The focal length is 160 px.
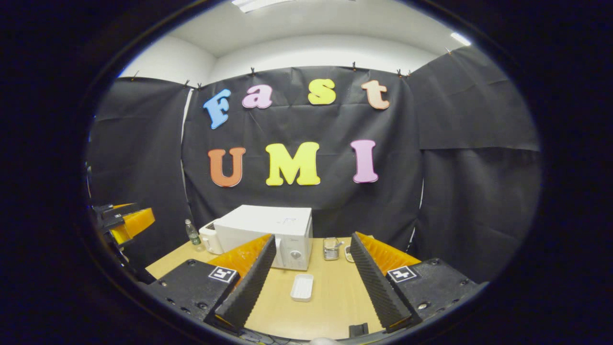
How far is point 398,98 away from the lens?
0.820m

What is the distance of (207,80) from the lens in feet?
2.619

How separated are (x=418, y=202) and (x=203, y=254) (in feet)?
4.701

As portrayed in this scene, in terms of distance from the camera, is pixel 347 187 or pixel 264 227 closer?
pixel 264 227

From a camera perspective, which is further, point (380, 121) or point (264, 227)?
point (380, 121)

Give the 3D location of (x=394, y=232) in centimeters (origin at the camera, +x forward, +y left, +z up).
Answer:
(95.0, -64.1, -47.0)

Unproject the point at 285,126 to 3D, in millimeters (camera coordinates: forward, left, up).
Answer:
(982, 159, 391)

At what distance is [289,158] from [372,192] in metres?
0.611

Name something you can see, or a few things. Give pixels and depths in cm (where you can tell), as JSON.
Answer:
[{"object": "toaster", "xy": [210, 237], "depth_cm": 58.1}, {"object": "wooden table", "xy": [330, 297]}, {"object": "white microwave oven", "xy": [268, 230], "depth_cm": 55.1}, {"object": "small white tray", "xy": [302, 287], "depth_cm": 44.7}]

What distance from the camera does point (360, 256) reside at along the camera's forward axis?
107 mm

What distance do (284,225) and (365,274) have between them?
549 mm

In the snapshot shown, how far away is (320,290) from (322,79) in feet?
4.583

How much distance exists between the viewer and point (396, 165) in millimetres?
903

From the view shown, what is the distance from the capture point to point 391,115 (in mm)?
847

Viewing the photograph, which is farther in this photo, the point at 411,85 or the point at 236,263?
the point at 411,85

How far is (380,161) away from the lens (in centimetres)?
91.7

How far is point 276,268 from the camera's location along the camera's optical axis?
1.903ft

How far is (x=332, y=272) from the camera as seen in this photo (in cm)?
56.0
